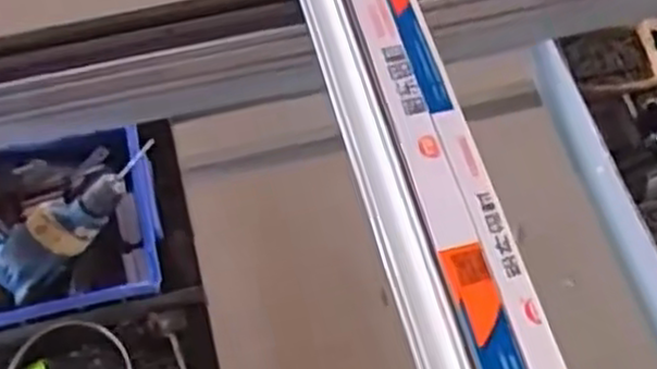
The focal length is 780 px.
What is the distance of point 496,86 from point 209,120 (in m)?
0.453

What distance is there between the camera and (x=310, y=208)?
1265mm

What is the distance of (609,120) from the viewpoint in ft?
3.464

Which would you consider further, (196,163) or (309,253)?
(309,253)

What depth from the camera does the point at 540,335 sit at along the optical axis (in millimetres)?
469

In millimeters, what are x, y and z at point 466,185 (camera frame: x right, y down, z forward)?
(89, 1, 519)

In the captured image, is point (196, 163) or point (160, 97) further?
point (196, 163)

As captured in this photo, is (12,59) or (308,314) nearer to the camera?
(12,59)

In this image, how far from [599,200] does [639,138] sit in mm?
98

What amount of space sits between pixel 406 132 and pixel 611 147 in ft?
1.953

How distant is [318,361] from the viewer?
1389 mm

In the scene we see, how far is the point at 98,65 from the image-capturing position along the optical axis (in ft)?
2.393

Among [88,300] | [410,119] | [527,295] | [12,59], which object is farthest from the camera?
[88,300]

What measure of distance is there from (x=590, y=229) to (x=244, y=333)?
637 mm

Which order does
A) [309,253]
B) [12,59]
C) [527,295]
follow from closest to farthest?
[527,295], [12,59], [309,253]

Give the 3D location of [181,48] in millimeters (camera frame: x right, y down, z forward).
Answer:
(-143, -132, 750)

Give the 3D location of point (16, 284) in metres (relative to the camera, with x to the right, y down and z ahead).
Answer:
(-0.370, 0.119, 0.895)

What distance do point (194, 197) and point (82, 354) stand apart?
393mm

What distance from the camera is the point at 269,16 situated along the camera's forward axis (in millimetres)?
761

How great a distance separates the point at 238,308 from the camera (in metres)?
1.359

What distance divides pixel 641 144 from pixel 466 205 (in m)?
0.617

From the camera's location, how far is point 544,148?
4.362 feet

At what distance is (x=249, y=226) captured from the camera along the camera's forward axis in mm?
1285
